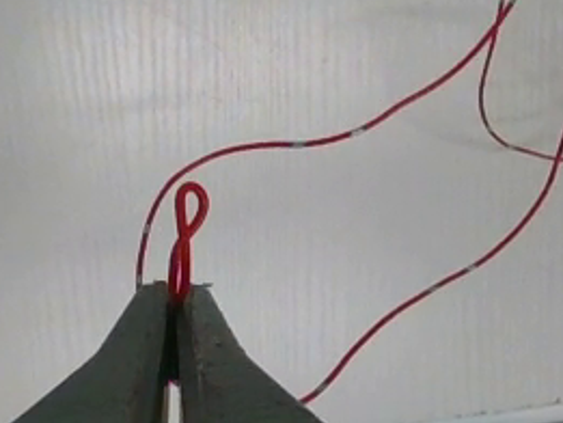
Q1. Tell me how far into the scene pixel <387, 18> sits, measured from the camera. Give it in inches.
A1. It's roughly 13.0 in from the lens.

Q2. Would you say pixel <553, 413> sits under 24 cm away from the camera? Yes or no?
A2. no

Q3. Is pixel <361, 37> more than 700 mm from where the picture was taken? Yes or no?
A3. no

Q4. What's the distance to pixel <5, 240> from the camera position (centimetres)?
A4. Roughly 30.0 cm.

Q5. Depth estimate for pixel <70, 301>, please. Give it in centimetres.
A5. 31.3 cm, roughly.

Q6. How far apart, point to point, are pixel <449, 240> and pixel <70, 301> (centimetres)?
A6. Estimated: 15.6 cm.

